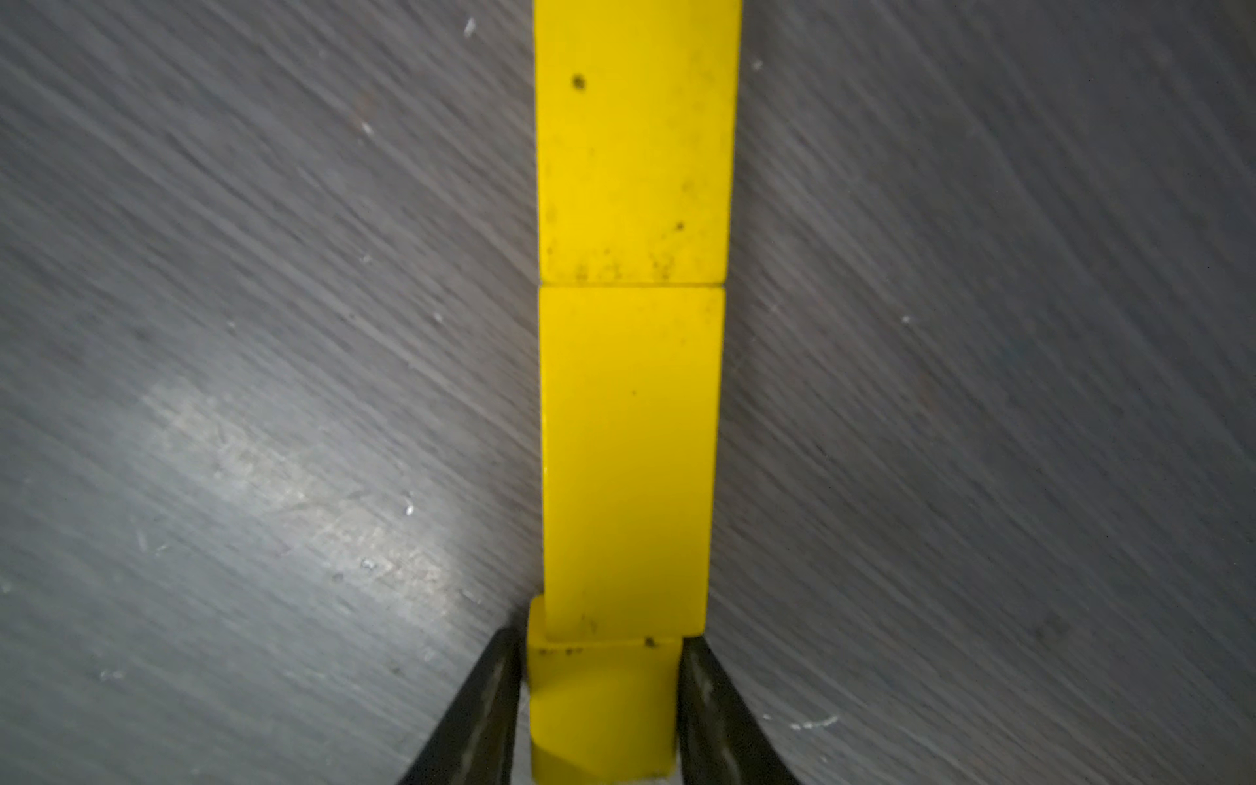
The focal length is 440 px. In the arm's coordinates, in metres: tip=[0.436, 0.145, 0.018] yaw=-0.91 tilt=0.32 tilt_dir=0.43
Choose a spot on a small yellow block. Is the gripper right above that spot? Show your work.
Small yellow block: at (600, 712)
Going straight down, the gripper lands at: (611, 646)
Error right in the picture ~ -0.002 m
Error up in the picture ~ -0.003 m
Picture right, in the arm's axes = (cos(yaw), sin(yaw)) = (cos(-0.91), sin(-0.91)) = (0.614, -0.790)
Picture up, in the arm's axes = (-sin(yaw), cos(yaw)) = (0.790, 0.614)
Move = error right * picture right + error up * picture up = -0.002 * (0.614, -0.790) + (-0.003) * (0.790, 0.614) = (-0.004, 0.000) m
New position = tip + move = (0.436, 0.145) + (-0.004, 0.000) = (0.432, 0.145) m
Length of the move = sqrt((-0.004)**2 + 0.000**2) = 0.004 m
Lined up (within 0.02 m)? 0.004 < 0.02, so yes
